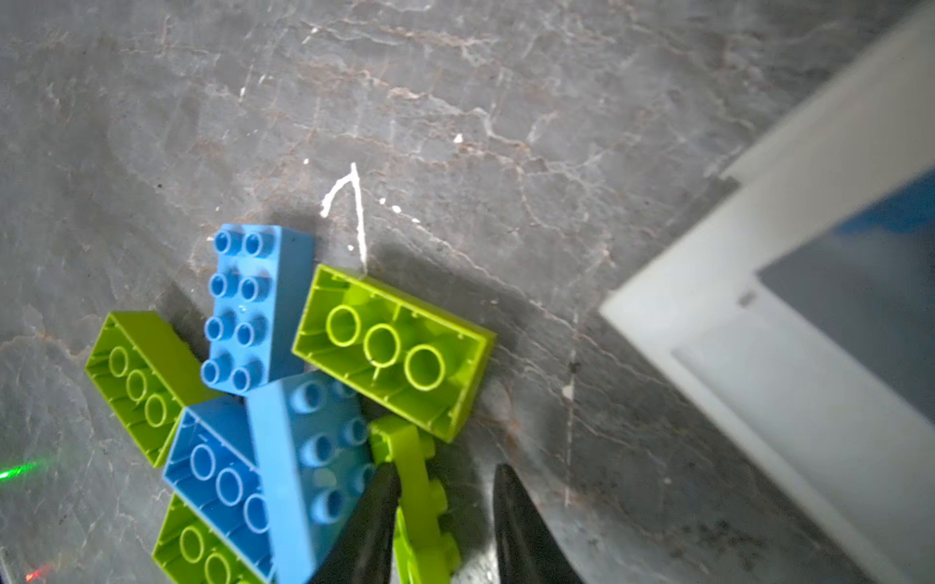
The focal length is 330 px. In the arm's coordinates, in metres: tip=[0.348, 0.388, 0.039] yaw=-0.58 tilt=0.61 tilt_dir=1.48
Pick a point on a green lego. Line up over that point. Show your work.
Green lego: at (418, 485)
Going straight down, the gripper lands at: (467, 444)
Offset right in the image ~ -0.012 m
Offset up in the image ~ -0.007 m
Image right, in the arm's axes = (cos(yaw), sin(yaw)) = (cos(-0.58), sin(-0.58)) = (0.836, -0.548)
Image up, in the arm's axes = (-sin(yaw), cos(yaw)) = (0.548, 0.836)
Move = offset right * image right + offset up * image up = -0.012 * (0.836, -0.548) + (-0.007) * (0.548, 0.836) = (-0.014, 0.001) m
Target = tip + move = (0.348, 0.388) + (-0.014, 0.001) = (0.334, 0.389) m
Distance to move = sqrt((-0.014)**2 + 0.001**2) = 0.014 m
Lined up before moving (within 0.02 m)? 0.014 < 0.02, so yes
